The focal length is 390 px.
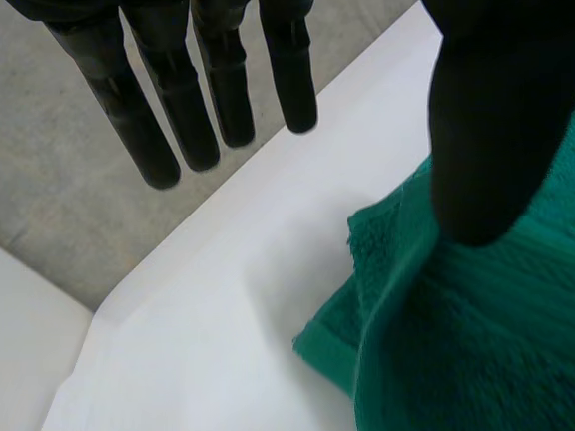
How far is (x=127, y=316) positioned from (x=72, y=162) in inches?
8.70

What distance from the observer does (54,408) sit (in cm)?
35.6

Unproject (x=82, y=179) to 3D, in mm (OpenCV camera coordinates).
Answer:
(-267, -47, 505)

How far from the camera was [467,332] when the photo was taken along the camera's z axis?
0.442ft

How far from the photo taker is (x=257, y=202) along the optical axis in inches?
15.28

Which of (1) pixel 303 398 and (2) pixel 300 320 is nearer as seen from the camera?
(1) pixel 303 398

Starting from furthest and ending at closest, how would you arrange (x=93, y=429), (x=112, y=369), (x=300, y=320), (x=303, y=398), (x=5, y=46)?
(x=5, y=46) > (x=112, y=369) > (x=93, y=429) > (x=300, y=320) > (x=303, y=398)

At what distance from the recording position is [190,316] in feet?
0.98

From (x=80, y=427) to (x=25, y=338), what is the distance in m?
0.17

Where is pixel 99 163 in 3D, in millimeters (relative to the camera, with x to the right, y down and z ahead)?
(-244, -68, 505)

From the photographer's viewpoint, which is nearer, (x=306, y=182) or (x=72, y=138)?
(x=306, y=182)

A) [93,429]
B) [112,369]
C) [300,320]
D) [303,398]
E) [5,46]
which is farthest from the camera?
[5,46]

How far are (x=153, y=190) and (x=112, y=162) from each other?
6.2 cm

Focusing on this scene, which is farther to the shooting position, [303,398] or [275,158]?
[275,158]

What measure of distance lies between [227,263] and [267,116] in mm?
284

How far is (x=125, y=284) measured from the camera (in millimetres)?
518

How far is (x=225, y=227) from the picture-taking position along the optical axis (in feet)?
1.31

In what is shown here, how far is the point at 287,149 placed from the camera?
45.3cm

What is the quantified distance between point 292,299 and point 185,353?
9.5 centimetres

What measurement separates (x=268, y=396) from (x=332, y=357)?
0.04 meters

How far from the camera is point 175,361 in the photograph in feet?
0.86

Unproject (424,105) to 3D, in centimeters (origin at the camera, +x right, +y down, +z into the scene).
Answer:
(9.9, -8.0, 28.3)

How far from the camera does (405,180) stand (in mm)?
225
